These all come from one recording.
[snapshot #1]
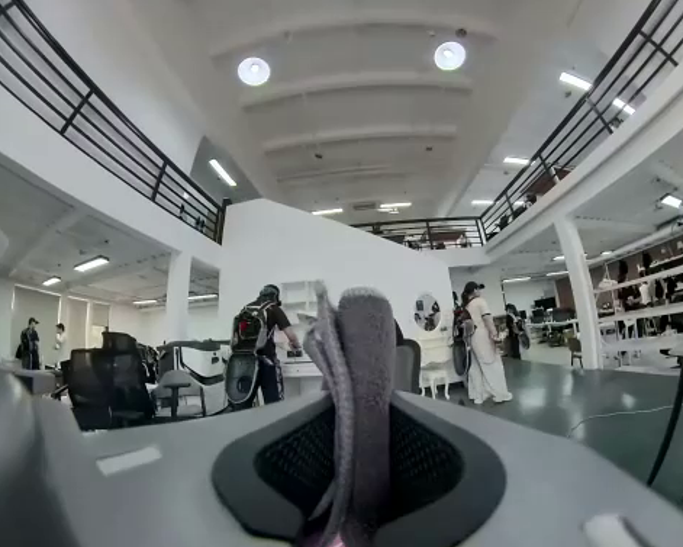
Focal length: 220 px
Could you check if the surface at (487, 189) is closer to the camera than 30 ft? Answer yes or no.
yes

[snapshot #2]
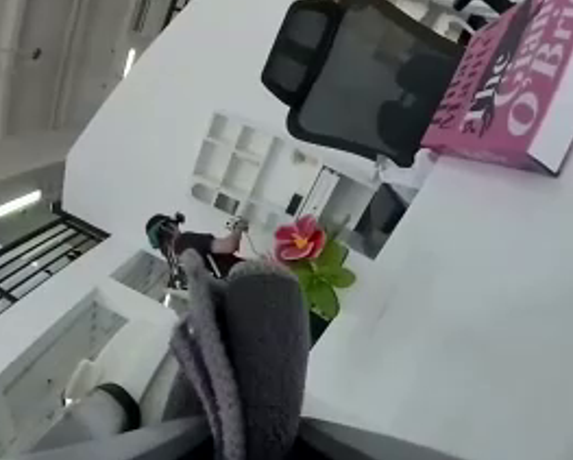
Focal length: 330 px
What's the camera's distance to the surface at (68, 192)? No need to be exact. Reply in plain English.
Maybe 13 ft.

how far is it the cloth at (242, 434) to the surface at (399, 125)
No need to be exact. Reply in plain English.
Approximately 3 ft.

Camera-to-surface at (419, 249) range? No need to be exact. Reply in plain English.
Approximately 1 ft.

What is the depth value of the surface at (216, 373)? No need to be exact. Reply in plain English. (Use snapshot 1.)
It's 8 ft away.

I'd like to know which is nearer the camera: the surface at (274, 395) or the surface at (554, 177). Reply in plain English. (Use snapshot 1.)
The surface at (274, 395) is nearer.

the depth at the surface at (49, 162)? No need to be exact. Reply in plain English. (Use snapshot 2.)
It's roughly 17 ft from the lens.

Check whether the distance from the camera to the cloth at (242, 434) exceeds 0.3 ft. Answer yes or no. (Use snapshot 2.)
no

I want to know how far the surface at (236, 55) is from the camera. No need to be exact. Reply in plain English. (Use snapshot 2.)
The surface at (236, 55) sits about 10 ft away.

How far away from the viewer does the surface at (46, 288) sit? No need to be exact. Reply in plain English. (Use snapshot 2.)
Roughly 9 ft.

